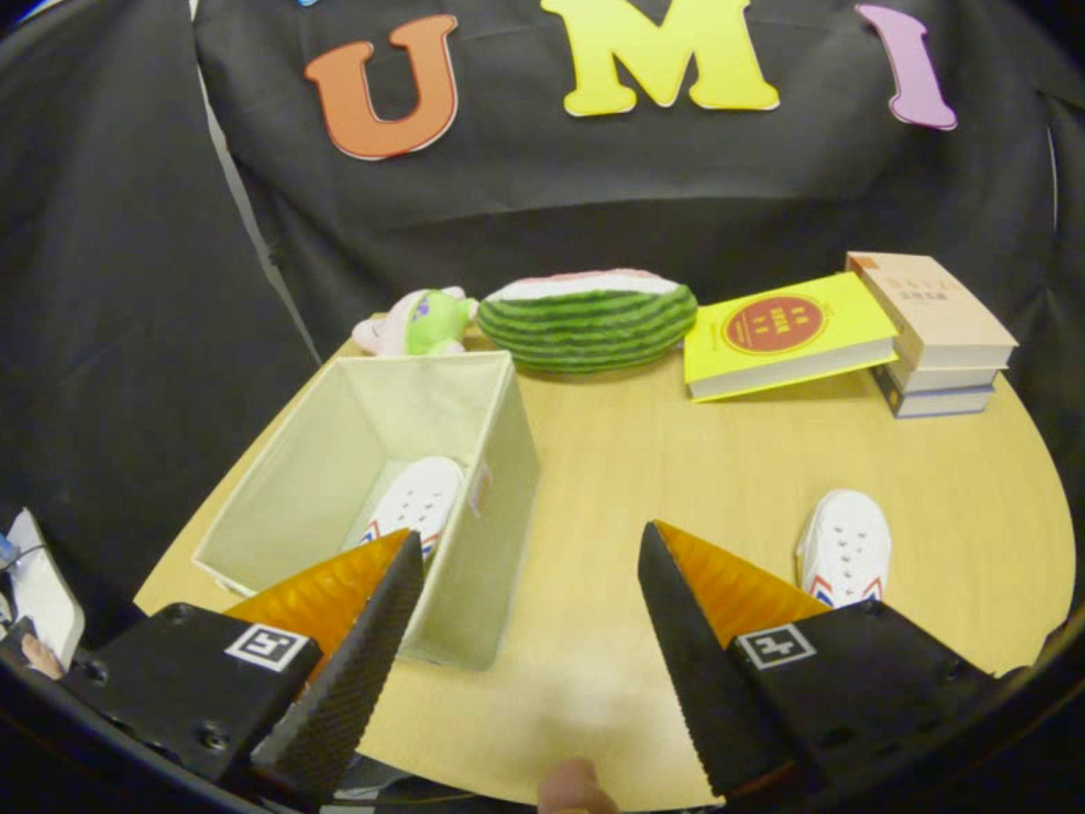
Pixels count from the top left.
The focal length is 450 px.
[request] Suppose the yellow book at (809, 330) gets flicked horizontally so it crosses the whole picture before leaving. Does it go left or right?
[reply] Left
[request] If air were blown at the yellow book from the photo's middle outward, which way would the yellow book be pushed, right or left?
[reply] Right
